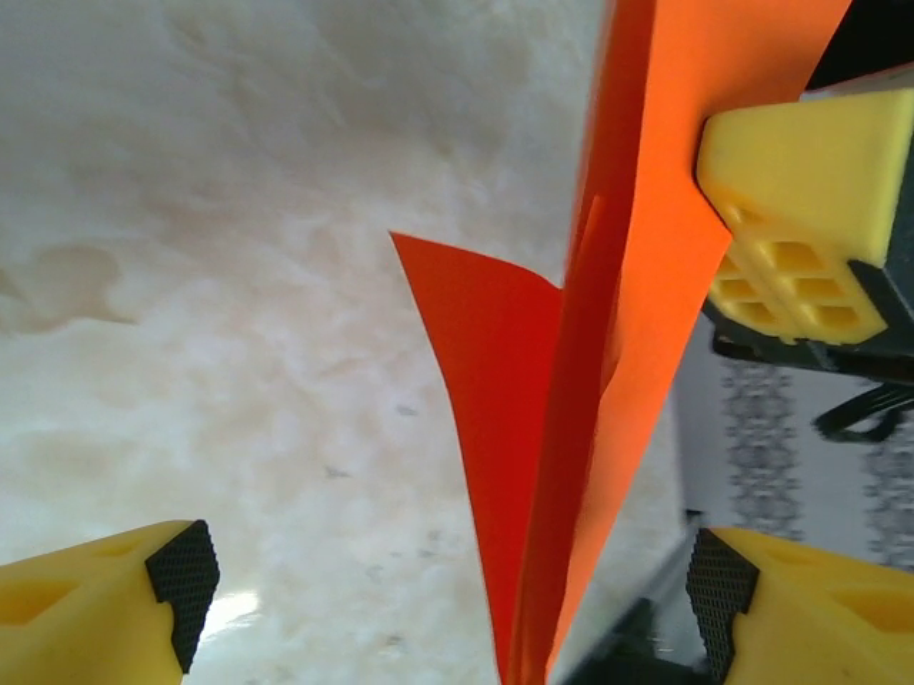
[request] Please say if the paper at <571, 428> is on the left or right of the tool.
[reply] right
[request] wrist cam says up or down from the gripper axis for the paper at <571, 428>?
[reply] up
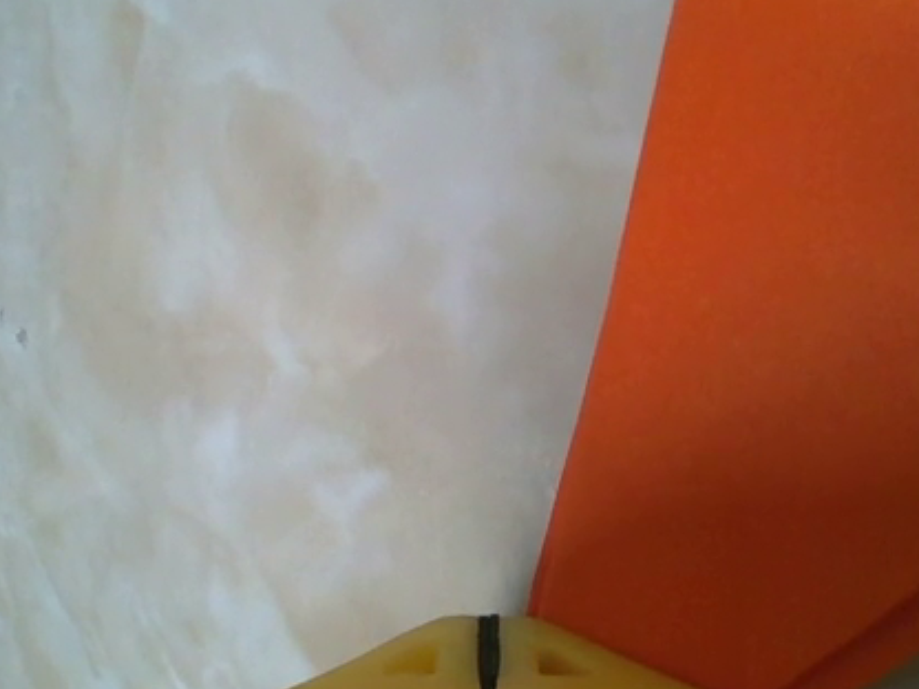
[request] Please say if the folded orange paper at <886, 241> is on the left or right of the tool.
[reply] right
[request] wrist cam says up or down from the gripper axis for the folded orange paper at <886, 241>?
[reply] up
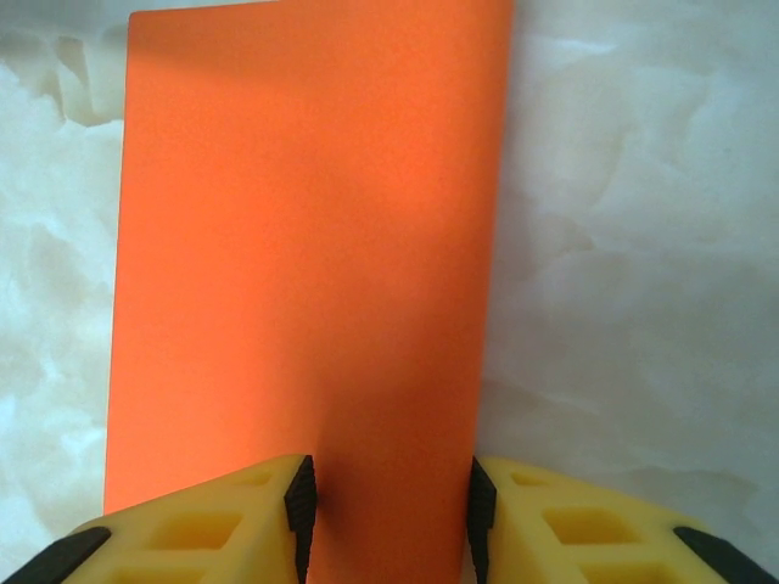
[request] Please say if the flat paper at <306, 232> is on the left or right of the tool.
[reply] left
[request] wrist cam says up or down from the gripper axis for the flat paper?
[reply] up
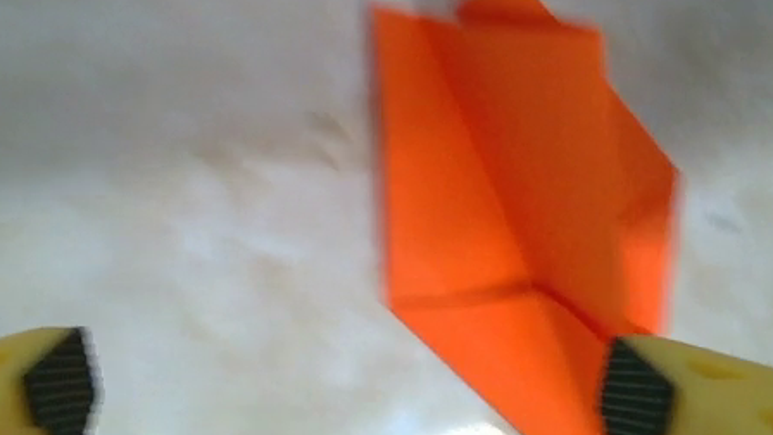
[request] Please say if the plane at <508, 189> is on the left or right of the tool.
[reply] right
